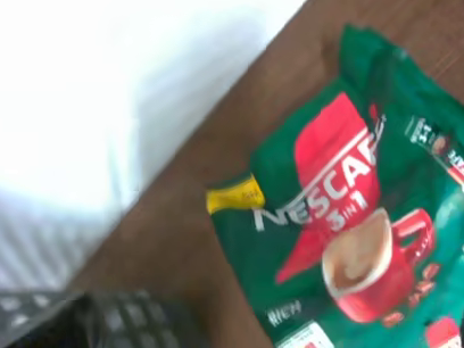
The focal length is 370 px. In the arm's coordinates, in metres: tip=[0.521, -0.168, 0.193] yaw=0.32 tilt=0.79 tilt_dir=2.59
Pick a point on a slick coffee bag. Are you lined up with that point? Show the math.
Slick coffee bag: at (377, 270)
Spot straight below the gripper: (403, 272)
Gap right in the picture ≈ -0.012 m
Gap up in the picture ≈ 0.001 m
Picture right, in the arm's axes = (cos(yaw), sin(yaw)) = (cos(0.32), sin(0.32)) = (0.949, 0.315)
Picture up, in the arm's axes = (-sin(yaw), cos(yaw)) = (-0.315, 0.949)
Move = gap right × picture right + gap up × picture up = -0.012 × (0.949, 0.315) + 0.001 × (-0.315, 0.949) = (-0.012, -0.003) m
Target = tip + move = (0.521, -0.168) + (-0.012, -0.003) = (0.509, -0.171) m
Length of the move = √((-0.012)² + (-0.003)²) = 0.012 m
Lined up (within 0.02 m)? 0.012 < 0.02, so yes
